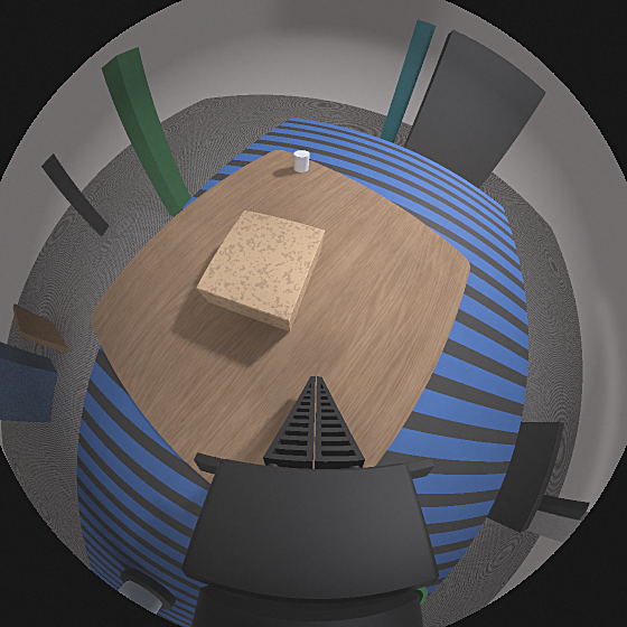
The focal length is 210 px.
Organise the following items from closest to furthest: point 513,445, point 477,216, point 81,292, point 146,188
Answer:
point 513,445 → point 477,216 → point 81,292 → point 146,188

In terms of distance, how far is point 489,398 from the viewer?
0.18 m

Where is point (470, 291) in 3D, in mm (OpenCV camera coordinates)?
(203, -28, 219)

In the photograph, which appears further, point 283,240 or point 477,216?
point 477,216

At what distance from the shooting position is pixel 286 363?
17.3 cm

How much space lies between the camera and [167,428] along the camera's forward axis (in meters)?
0.14

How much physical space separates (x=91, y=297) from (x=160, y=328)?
196.6 cm

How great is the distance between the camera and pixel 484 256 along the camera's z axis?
0.24m

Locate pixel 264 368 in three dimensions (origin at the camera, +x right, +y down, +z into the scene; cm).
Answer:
(-4.1, 4.6, 17.0)

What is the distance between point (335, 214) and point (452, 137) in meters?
1.27

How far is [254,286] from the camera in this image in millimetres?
158

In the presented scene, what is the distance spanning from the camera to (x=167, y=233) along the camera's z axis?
207 millimetres

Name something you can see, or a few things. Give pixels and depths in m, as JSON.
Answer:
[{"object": "cap", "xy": [301, 161], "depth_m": 0.237}, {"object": "box", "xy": [263, 268], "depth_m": 0.163}]

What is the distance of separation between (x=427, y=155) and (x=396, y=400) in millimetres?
1431

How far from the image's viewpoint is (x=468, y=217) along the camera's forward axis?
271 mm

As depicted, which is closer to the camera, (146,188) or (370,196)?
(370,196)

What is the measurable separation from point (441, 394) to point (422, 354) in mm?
49

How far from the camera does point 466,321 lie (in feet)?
0.67
